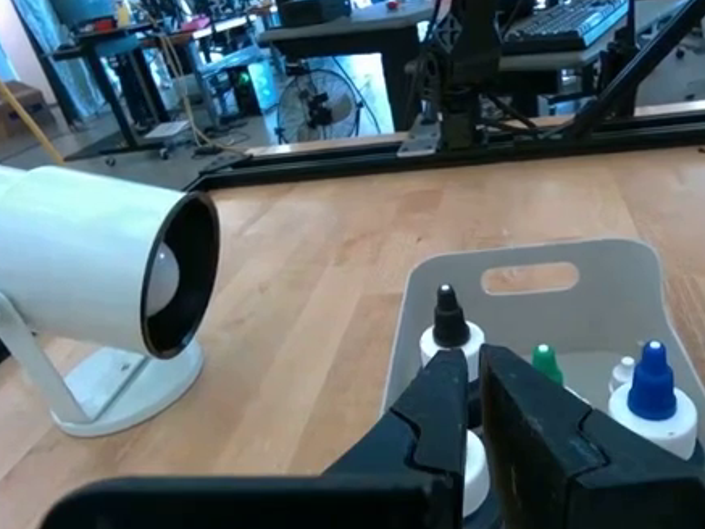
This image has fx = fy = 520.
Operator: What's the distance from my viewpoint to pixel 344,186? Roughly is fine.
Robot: 27 in
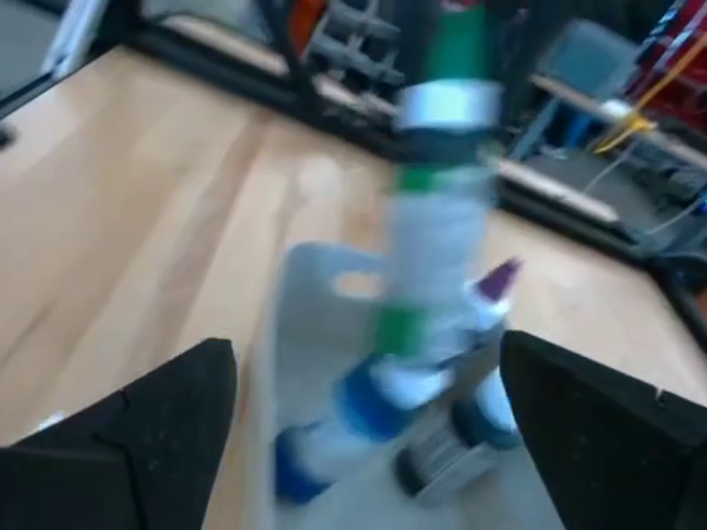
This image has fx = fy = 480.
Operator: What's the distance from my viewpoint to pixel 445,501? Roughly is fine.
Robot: 10 in
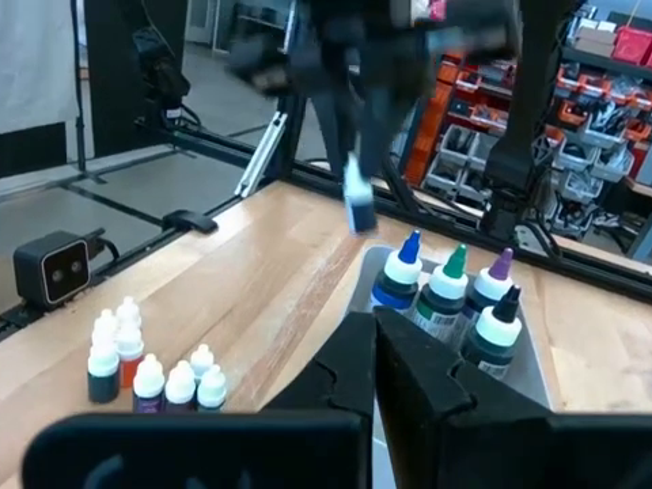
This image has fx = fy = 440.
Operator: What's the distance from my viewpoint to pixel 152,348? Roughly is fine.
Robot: 13 in
